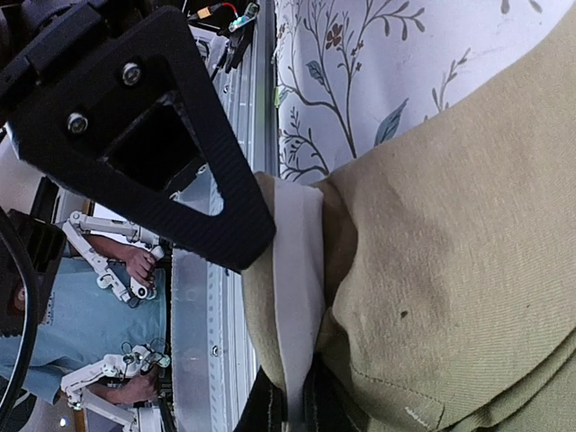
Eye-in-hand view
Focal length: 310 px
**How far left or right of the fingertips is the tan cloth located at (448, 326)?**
3.4 centimeters to the right, roughly.

